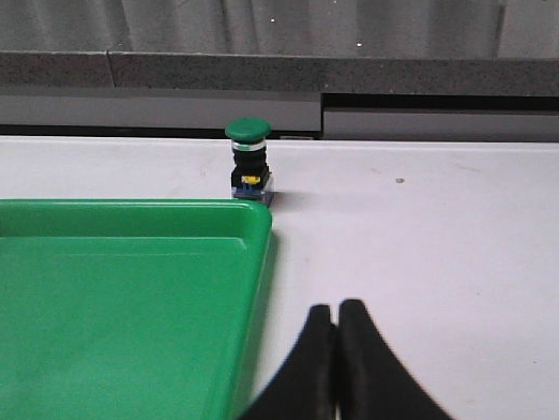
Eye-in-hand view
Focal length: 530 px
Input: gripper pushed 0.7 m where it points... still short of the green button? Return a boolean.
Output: False
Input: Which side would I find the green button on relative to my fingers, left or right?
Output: Left.
